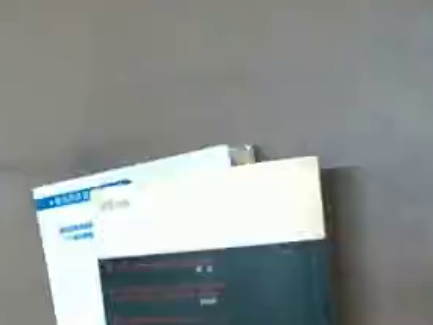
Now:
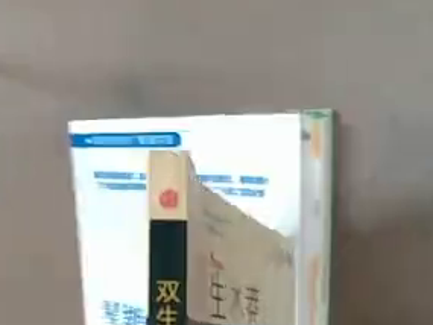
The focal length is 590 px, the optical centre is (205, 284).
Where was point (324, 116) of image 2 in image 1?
[247, 149]
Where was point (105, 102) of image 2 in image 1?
[60, 176]
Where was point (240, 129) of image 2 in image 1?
[179, 167]
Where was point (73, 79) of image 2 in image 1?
[30, 162]
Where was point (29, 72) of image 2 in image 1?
out of view
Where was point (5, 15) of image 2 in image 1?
out of view
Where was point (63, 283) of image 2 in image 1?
out of view
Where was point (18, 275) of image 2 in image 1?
out of view
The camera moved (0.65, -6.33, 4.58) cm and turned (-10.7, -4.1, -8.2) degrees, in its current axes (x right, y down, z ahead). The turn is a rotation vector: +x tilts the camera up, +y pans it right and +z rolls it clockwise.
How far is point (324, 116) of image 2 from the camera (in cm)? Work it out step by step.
Same point in image 1: (247, 149)
Lens distortion: small
Corrected for the turn = (247, 149) rotated by (10.7, 4.1, 8.2) degrees = (322, 36)
Shift in y = 36 - 116 = -80 px
Pixels from centre = 36 - 284 = -248 px
Depth = (focal length * move down - pixels from centre * move ahead) / shift = (590 * (-6.33) - (-248) * 4.58) / (-80) = (-3734.7 - (-1135.84)) / (-80) = -2598.86 / (-80) = 32.5 cm
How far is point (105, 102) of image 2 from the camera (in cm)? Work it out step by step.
Same point in image 1: (60, 176)
Lens distortion: small
Corrected for the turn = (60, 176) rotated by (10.7, 4.1, 8.2) degrees = (123, 42)
Shift in y = 42 - 102 = -60 px
Pixels from centre = 42 - 284 = -242 px
Depth = (focal length * move down - pixels from centre * move ahead) / shift = (590 * (-6.33) - (-242) * 4.58) / (-60) = (-3734.7 - (-1108.36)) / (-60) = -2626.34 / (-60) = 43.8 cm
